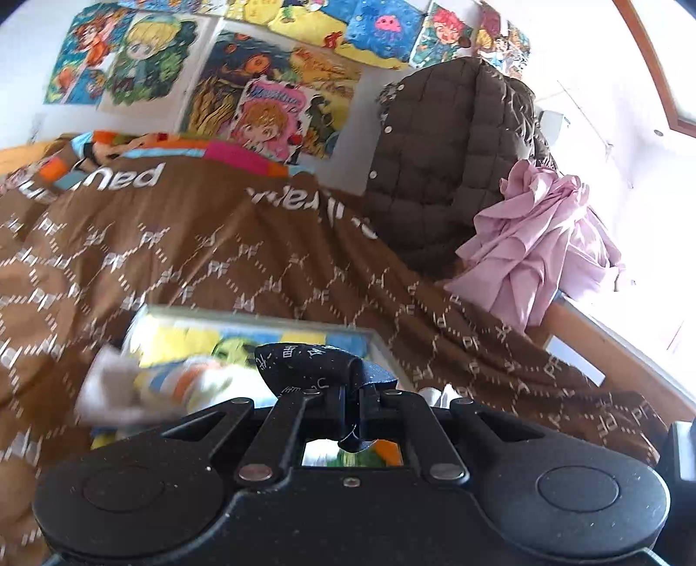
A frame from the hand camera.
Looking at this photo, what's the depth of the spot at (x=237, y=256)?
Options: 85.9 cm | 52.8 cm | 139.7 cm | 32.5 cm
52.8 cm
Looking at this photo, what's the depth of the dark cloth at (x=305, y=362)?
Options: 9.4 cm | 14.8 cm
14.8 cm
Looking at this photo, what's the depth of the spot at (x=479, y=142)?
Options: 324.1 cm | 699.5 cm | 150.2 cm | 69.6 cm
69.6 cm
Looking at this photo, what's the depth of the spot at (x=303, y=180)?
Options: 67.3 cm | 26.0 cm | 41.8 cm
67.3 cm
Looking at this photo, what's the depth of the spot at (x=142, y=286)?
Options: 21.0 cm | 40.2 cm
40.2 cm
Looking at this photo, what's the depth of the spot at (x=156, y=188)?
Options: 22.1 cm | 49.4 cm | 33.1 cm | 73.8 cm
49.4 cm
